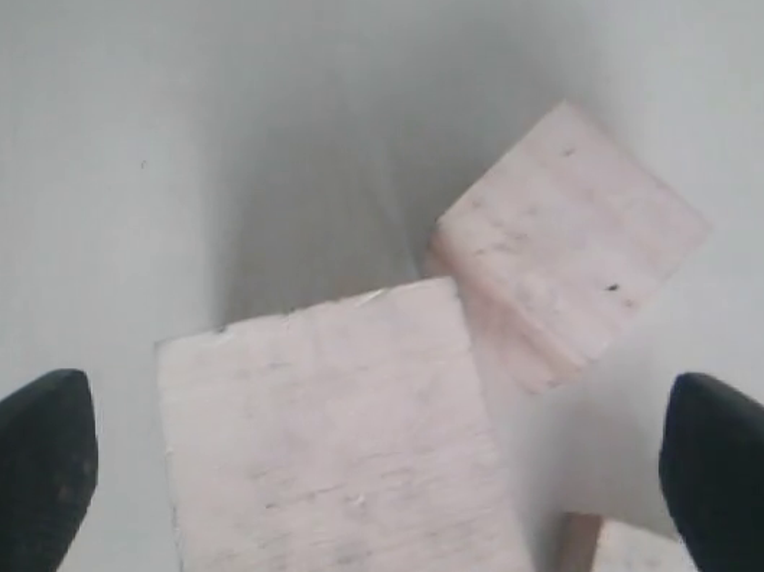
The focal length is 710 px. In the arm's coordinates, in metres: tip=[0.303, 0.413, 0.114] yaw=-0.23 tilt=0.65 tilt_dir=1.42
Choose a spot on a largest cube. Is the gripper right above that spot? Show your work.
Largest cube: pixel (337, 441)
Spot straight below the gripper: (383, 423)
Gap right in the image ≈ -0.011 m
Gap up in the image ≈ -0.005 m
Image right, in the arm's axes = (cos(yaw), sin(yaw)) = (cos(-0.23), sin(-0.23)) = (0.974, -0.228)
Image up, in the arm's axes = (-sin(yaw), cos(yaw)) = (0.228, 0.974)
Move = gap right × image right + gap up × image up = -0.011 × (0.974, -0.228) + (-0.005) × (0.228, 0.974) = (-0.012, -0.002) m
Goal = tip + move = (0.303, 0.413) + (-0.012, -0.002) = (0.291, 0.411) m
Length of the move = √((-0.012)² + (-0.002)²) = 0.012 m
Lined up (within 0.02 m)? 0.012 < 0.02, so yes
